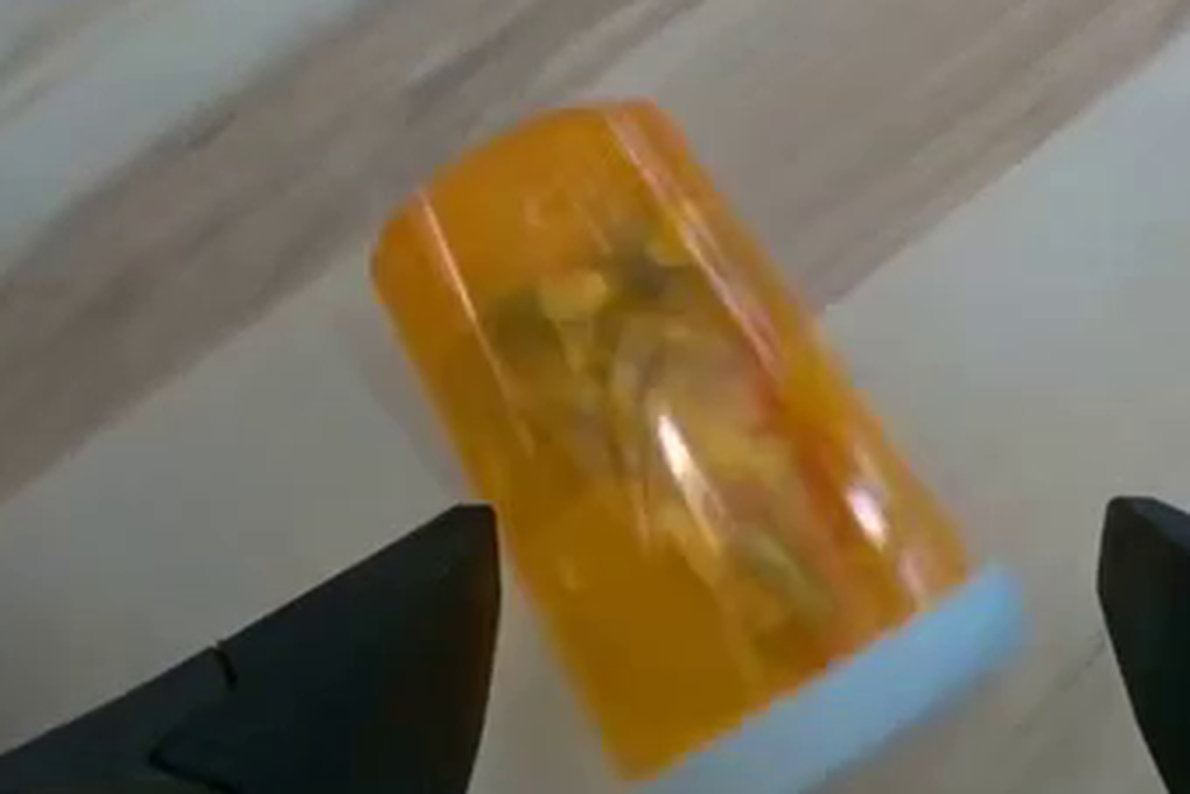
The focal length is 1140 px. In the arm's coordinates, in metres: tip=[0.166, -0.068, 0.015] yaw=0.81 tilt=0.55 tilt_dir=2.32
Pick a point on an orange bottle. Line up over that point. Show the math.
Orange bottle: at (656, 473)
Spot straight below the gripper: (802, 554)
Offset right in the picture ≈ -0.014 m
Offset up in the picture ≈ 0.007 m
Picture right, in the arm's axes = (cos(yaw), sin(yaw)) = (cos(0.81), sin(0.81)) = (0.689, 0.724)
Picture up, in the arm's axes = (-sin(yaw), cos(yaw)) = (-0.724, 0.689)
Move = offset right * picture right + offset up * picture up = -0.014 * (0.689, 0.724) + 0.007 * (-0.724, 0.689) = (-0.015, -0.005) m
Goal = tip + move = (0.166, -0.068) + (-0.015, -0.005) = (0.151, -0.073) m
Length of the move = sqrt((-0.015)^2 + (-0.005)^2) = 0.016 m
Lined up before the move (within 0.02 m)? 0.016 < 0.02, so yes
